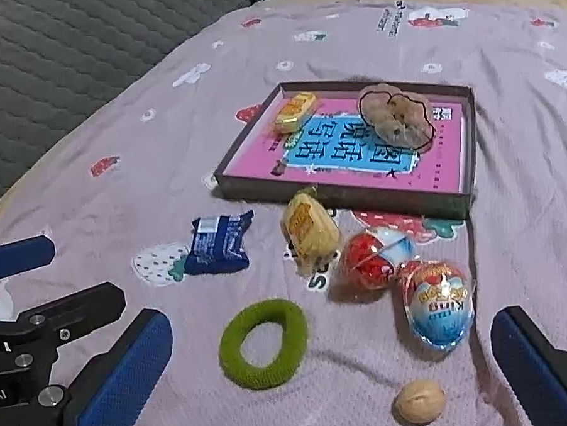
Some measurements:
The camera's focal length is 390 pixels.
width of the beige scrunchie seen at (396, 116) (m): 0.104
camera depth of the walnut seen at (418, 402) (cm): 23.4
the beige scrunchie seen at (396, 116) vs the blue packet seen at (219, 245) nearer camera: blue packet
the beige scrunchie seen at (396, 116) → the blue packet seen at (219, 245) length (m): 0.274
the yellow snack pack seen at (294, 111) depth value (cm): 54.3
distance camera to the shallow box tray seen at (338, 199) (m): 0.424
